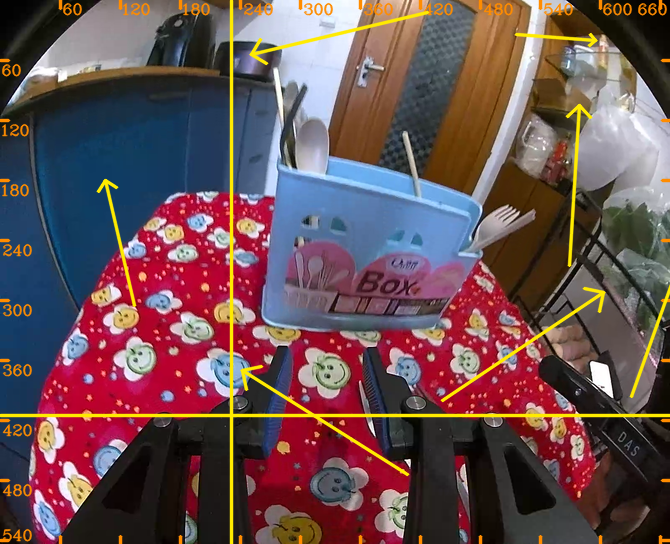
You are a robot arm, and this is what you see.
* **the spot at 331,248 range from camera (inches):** 7.1
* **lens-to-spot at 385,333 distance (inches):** 9.5
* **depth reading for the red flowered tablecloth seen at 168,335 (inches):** 7.1
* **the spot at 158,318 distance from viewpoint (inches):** 7.6
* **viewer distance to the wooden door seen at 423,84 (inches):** 37.3
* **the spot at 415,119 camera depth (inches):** 42.6
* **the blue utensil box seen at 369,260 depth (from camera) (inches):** 7.4
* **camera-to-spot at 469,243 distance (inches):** 9.3
